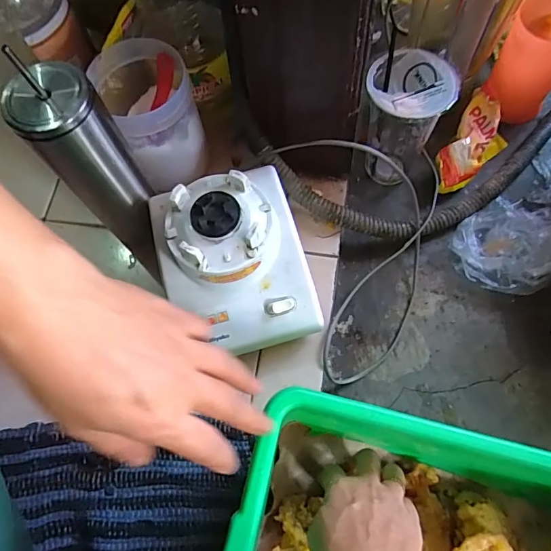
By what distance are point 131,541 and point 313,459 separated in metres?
0.19

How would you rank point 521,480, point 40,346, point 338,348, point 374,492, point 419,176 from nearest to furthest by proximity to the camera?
point 40,346 → point 374,492 → point 521,480 → point 338,348 → point 419,176

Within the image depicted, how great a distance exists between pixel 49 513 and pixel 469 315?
1.623 feet

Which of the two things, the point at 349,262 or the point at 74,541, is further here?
the point at 349,262

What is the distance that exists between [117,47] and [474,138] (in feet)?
1.38

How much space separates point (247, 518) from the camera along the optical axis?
1.049ft

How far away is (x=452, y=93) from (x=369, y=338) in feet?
0.90

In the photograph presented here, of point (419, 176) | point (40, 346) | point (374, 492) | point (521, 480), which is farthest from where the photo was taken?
point (419, 176)

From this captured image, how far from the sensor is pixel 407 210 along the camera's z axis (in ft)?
1.88

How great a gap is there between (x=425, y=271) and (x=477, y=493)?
0.24 m

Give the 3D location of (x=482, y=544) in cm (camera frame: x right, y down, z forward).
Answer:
(17.8, 23.1, 38.5)

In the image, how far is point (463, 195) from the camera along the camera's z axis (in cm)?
56.3

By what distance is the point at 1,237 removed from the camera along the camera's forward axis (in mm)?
192

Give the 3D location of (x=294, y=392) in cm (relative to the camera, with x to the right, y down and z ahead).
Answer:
(1.5, 9.2, 35.1)

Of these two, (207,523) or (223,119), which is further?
(223,119)

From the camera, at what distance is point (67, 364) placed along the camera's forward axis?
203 millimetres

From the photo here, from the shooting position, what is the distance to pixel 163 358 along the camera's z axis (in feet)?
0.76

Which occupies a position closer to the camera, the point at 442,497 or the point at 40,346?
the point at 40,346

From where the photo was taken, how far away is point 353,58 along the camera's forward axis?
39.2cm

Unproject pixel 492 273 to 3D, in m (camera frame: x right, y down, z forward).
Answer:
(0.254, -0.002, 0.523)

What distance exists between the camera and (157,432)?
8.81 inches

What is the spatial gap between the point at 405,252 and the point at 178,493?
1.201 feet

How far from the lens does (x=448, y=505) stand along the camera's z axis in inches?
17.20
